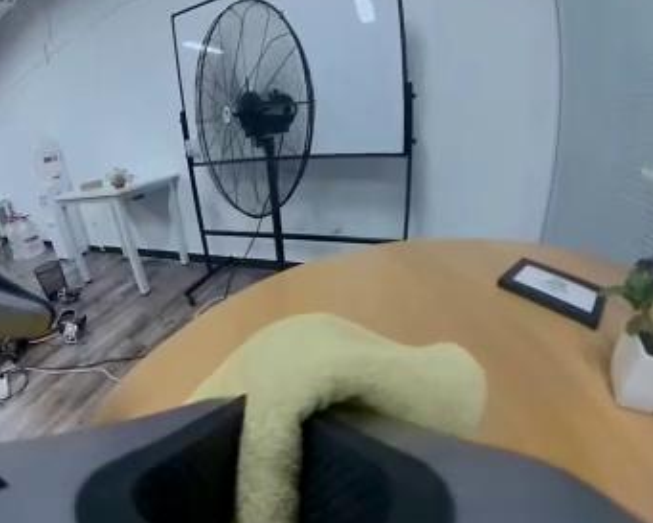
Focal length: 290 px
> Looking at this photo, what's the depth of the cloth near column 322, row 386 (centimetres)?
8.9 centimetres
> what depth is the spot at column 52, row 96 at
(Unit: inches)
71.7 inches
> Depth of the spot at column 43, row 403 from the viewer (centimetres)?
87.6 centimetres
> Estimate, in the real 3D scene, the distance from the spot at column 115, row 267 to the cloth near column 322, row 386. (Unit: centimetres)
273.2 centimetres
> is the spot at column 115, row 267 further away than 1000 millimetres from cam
Yes
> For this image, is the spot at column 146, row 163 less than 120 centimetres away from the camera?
No
